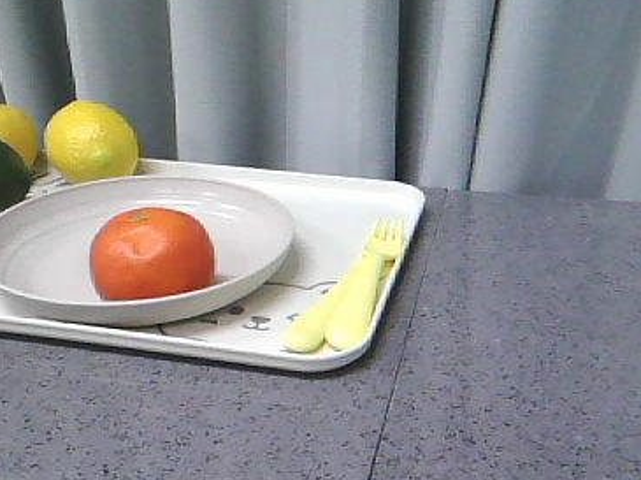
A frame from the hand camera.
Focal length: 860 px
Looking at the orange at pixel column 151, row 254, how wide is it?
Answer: 6.8 cm.
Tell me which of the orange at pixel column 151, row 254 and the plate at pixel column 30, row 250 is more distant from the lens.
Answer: The plate.
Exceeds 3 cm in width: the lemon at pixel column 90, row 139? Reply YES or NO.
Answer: YES.
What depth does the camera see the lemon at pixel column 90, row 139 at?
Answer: 64.1 cm.
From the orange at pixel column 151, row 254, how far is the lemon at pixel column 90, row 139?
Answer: 21.3 cm.
